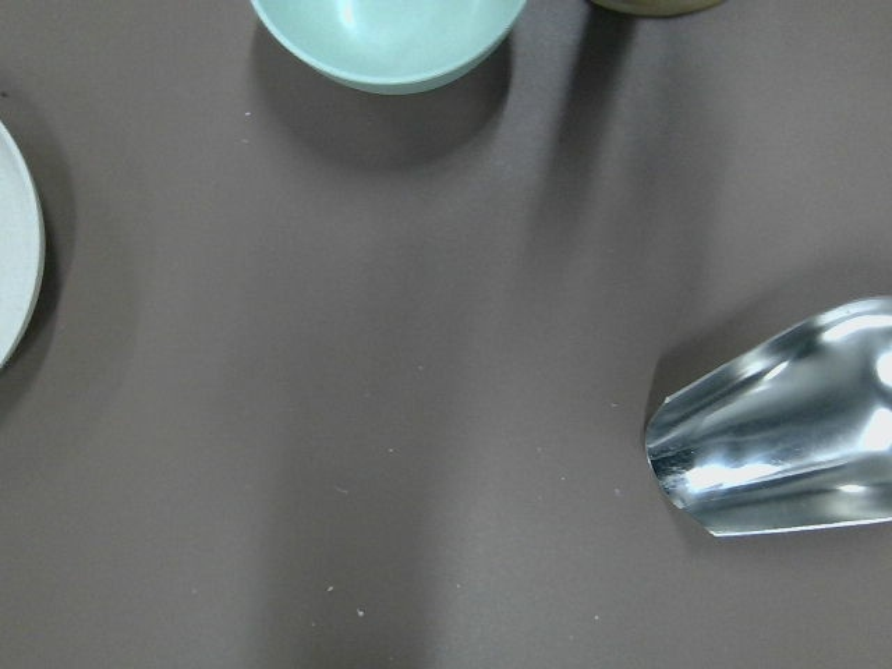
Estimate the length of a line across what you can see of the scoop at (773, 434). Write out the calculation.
Real span ~ 9.0 cm
Endpoints: (766, 342), (781, 531)
Apparent span = sqrt((781 - 766)**2 + (531 - 342)**2) = 190 px
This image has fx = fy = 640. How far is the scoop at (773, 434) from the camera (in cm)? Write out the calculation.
Depth = focal length * real span / apparent span = 640 * 9.0 / 190 = 30.3 cm
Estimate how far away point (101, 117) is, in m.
0.34
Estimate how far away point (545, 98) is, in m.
0.33
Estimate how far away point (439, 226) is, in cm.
32.8
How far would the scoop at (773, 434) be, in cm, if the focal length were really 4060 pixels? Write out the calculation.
Depth = focal length * real span / apparent span = 4060 * 9.0 / 190 = 192.3 cm
